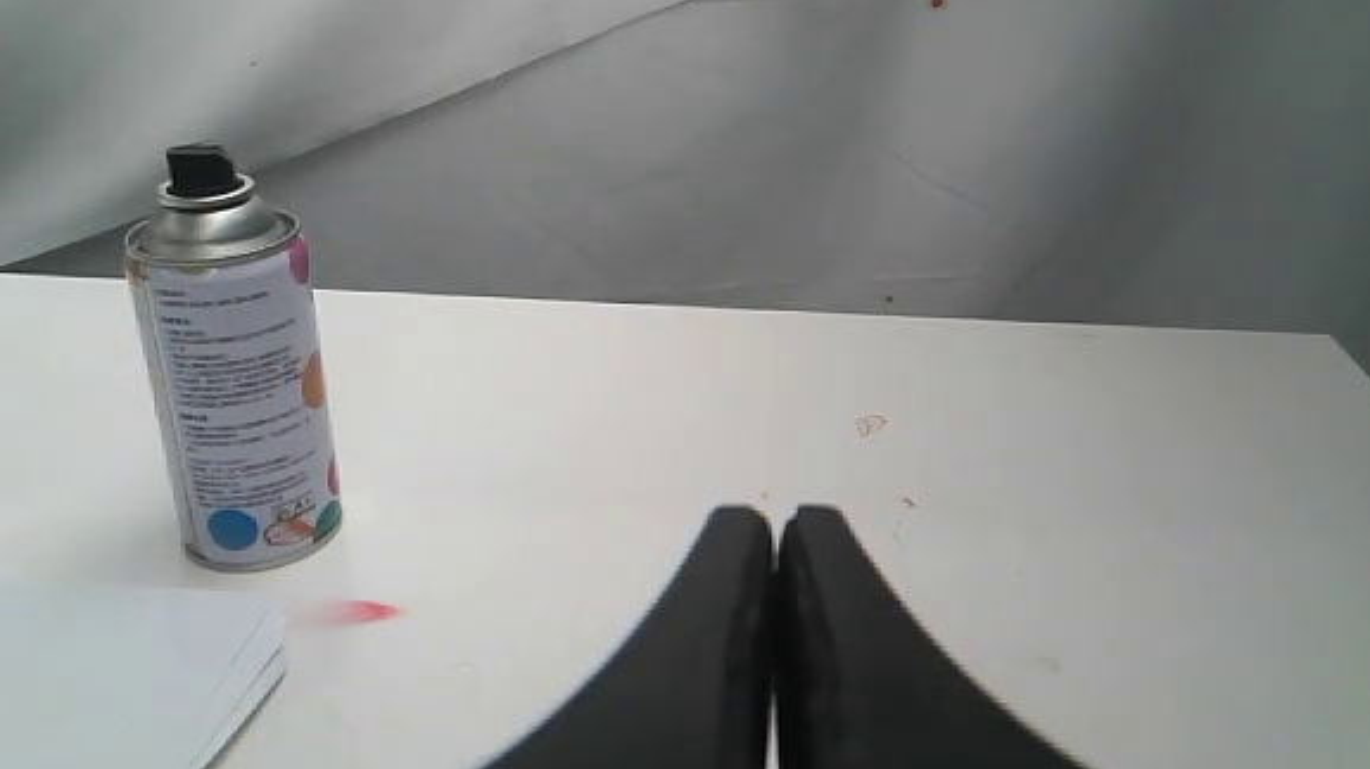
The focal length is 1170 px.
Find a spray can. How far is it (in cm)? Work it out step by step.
Location: (233, 380)
Edge pixels: (200, 143), (261, 570)
Apparent size = √((261 − 200)² + (570 − 143)²) = 431 px
Physical size ≈ 16.7 cm
Distance = focal length × physical size / apparent size = 1170 × 16.7 / 431 = 45.3 cm
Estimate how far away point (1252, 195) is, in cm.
97.4
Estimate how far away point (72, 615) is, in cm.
43.6
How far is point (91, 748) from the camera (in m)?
0.376
